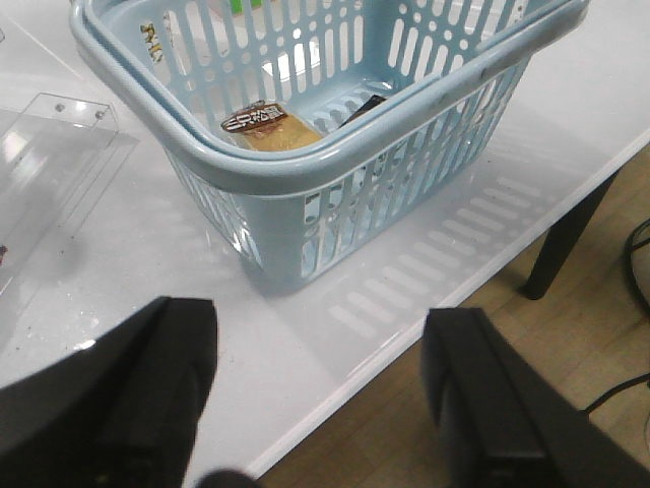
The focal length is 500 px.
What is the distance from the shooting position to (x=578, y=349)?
119.4 cm

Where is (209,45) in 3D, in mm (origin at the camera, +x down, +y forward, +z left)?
(-143, 407, 94)

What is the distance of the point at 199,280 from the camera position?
41.2 centimetres

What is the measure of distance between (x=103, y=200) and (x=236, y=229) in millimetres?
170

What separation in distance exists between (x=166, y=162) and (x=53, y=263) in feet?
0.451

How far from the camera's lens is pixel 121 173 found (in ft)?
1.582

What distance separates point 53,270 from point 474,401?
0.418 meters

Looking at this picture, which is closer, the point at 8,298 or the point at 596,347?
the point at 8,298

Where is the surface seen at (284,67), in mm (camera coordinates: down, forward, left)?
(-148, 479, 39)

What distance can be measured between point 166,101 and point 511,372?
22.9 cm

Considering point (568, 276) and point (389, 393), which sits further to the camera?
point (568, 276)

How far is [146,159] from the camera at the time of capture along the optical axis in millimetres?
493

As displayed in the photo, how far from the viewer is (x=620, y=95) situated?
21.69 inches

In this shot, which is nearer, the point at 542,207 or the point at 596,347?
the point at 542,207

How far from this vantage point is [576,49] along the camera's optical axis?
0.602m

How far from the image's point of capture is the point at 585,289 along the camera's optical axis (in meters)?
1.289

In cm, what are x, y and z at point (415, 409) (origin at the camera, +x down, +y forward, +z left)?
(40.6, 108.5, -19.5)

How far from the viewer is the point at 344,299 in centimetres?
40.2

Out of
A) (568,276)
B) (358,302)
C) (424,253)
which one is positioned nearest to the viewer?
(358,302)

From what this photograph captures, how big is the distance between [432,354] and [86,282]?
1.233 feet

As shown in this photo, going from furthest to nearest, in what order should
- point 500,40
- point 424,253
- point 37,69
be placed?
point 37,69, point 424,253, point 500,40

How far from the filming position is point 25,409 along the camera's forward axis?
0.069 m
